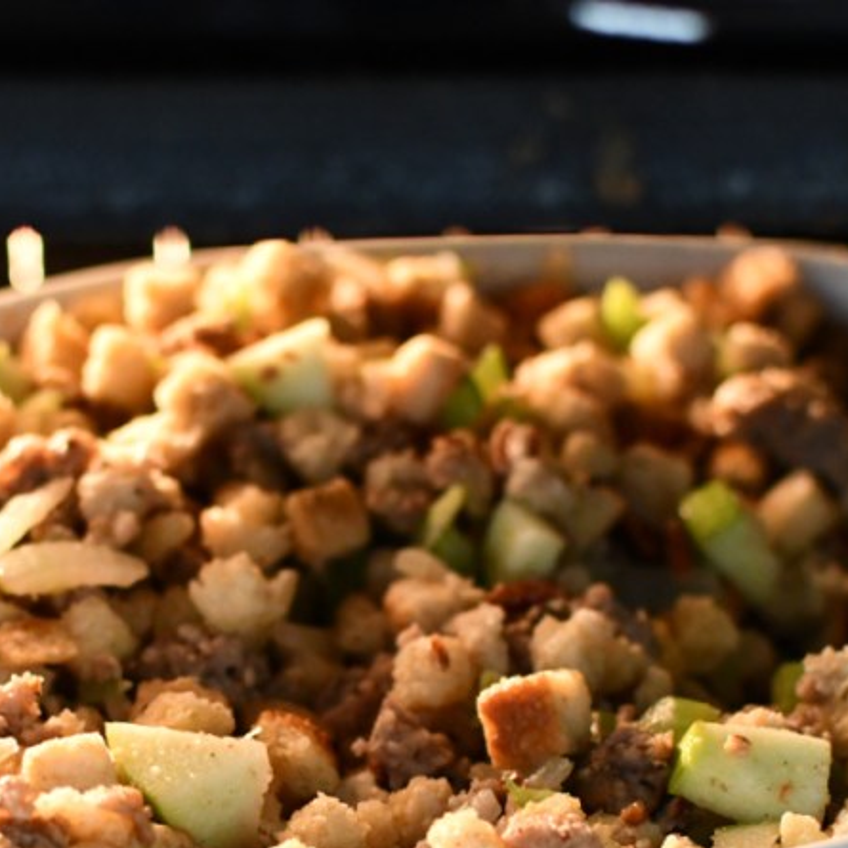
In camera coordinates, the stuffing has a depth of 60cm.
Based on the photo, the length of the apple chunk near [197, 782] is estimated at 3cm.
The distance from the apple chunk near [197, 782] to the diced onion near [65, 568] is 6cm.
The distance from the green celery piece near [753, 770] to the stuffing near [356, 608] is 9cm.
